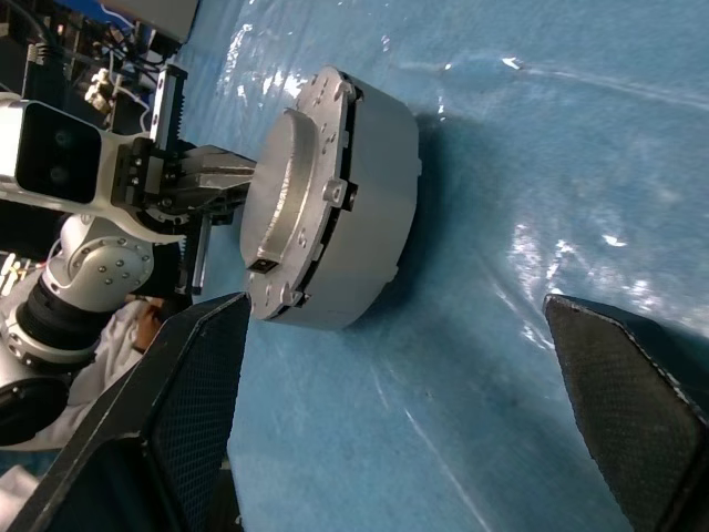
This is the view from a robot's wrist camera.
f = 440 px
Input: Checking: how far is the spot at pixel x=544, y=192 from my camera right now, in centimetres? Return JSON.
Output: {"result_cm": 11.9}
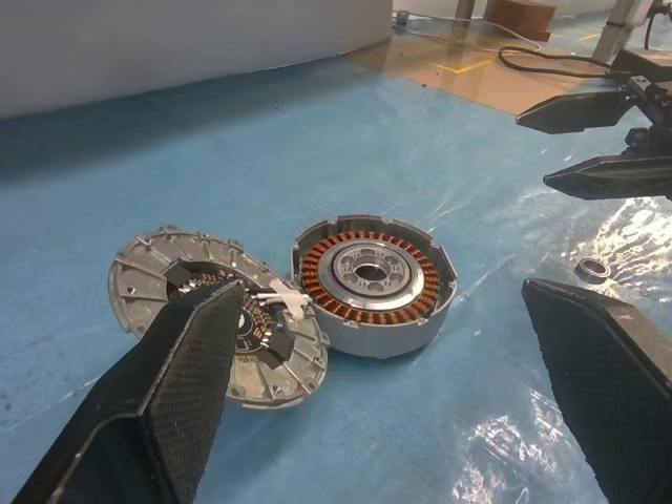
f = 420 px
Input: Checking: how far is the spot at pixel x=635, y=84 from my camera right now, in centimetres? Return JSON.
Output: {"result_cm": 27.3}
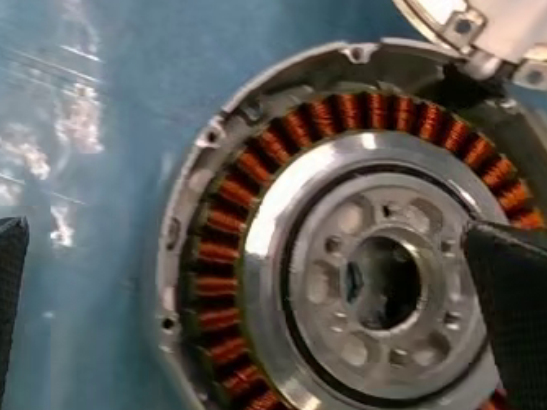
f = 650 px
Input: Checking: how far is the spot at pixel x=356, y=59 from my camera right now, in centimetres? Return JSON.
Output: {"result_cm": 13.5}
